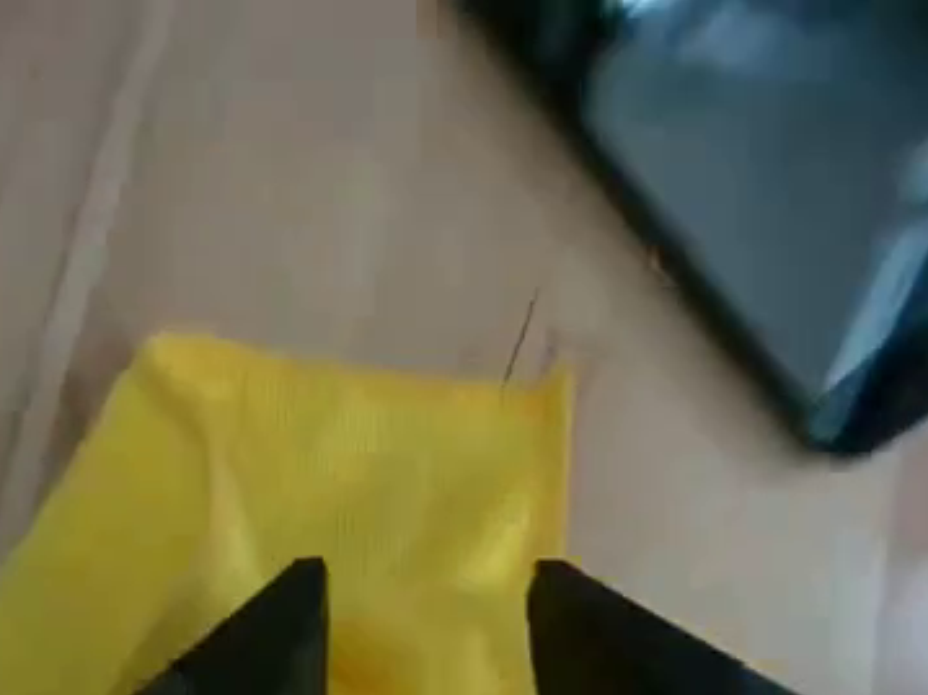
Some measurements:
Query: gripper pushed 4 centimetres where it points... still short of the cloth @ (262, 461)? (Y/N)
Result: Y
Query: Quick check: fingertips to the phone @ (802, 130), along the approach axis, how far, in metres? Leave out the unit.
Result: 0.115
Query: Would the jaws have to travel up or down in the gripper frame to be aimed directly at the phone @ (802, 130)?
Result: up
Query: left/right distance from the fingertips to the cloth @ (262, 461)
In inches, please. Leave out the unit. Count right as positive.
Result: -1.2
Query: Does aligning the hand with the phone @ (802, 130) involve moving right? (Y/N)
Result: Y
